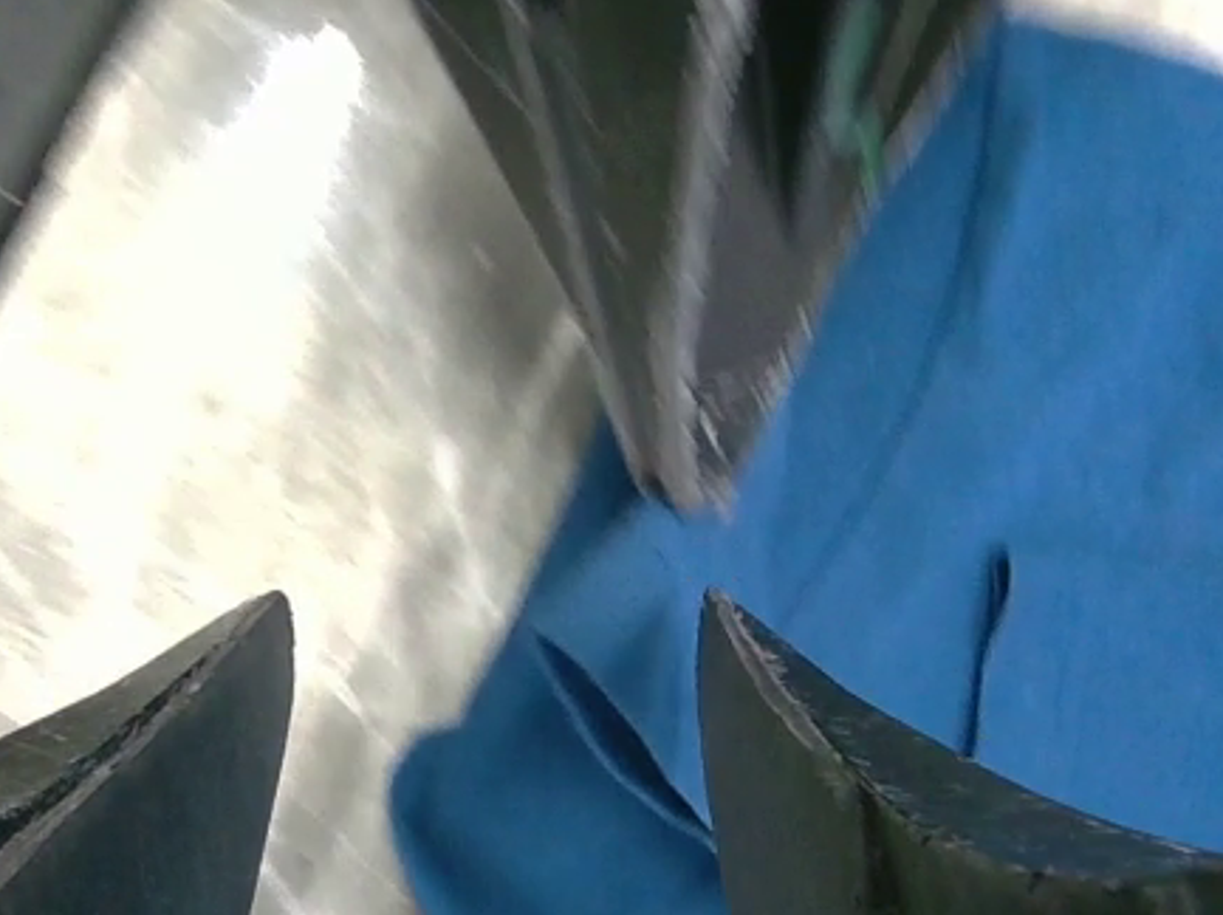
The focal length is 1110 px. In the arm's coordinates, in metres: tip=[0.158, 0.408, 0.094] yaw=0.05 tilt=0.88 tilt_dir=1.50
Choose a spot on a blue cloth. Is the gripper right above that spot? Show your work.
Blue cloth: at (1074, 504)
Spot straight below the gripper: (449, 574)
Gap right in the image: about 0.137 m
Gap up in the image: about 0.015 m
Image right, in the arm's axes = (cos(yaw), sin(yaw)) = (cos(0.05), sin(0.05)) = (0.999, 0.050)
Image up, in the arm's axes = (-sin(yaw), cos(yaw)) = (-0.050, 0.999)
Move = gap right * image right + gap up * image up = 0.137 * (0.999, 0.050) + 0.015 * (-0.050, 0.999) = (0.136, 0.022) m
New position = tip + move = (0.158, 0.408) + (0.136, 0.022) = (0.294, 0.430) m
Length of the move = sqrt(0.136^2 + 0.022^2) = 0.138 m
Lined up (within 0.02 m)? 0.138 >= 0.02, so no
